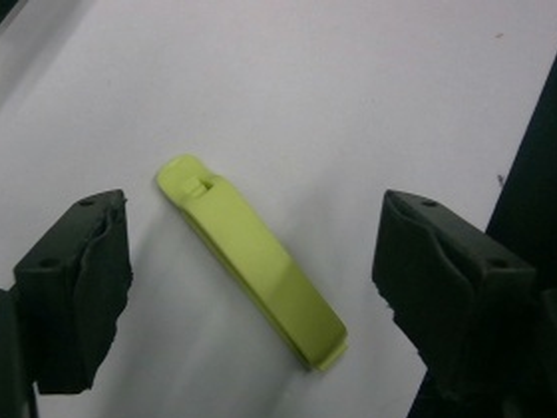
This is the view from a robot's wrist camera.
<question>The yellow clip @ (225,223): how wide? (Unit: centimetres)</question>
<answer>Around 1.4 cm</answer>
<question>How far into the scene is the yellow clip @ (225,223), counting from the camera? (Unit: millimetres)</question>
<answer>Around 107 mm</answer>
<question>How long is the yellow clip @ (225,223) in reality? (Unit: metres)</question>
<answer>Around 0.066 m</answer>
